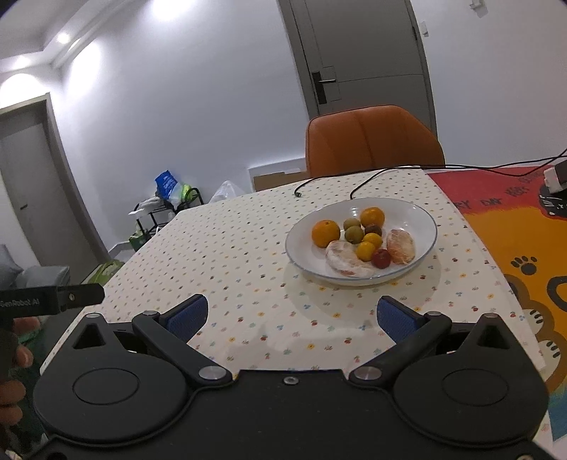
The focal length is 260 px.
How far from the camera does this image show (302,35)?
54.26 inches

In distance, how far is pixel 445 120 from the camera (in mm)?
1358

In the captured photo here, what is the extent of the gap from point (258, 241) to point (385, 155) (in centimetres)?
55.3

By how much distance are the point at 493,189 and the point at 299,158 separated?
59.02 inches

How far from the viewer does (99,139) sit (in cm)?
191.0

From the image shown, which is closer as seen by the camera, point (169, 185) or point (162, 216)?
point (169, 185)

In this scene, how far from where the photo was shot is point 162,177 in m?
1.857

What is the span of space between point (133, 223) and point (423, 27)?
293.9 centimetres

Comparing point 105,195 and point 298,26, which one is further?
point 105,195

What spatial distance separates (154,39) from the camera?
4.718 ft

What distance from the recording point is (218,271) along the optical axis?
0.410 meters

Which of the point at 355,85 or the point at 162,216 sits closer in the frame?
the point at 355,85

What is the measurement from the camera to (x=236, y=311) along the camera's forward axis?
12.47 inches

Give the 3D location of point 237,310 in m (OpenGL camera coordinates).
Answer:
(-0.067, -0.095, -0.318)

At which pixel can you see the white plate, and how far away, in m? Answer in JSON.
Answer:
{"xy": [421, 219], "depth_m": 0.339}

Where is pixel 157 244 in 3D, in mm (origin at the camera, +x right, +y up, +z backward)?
(-316, -24, -571)

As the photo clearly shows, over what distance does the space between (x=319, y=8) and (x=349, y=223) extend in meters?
1.713

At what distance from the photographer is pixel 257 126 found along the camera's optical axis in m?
1.742
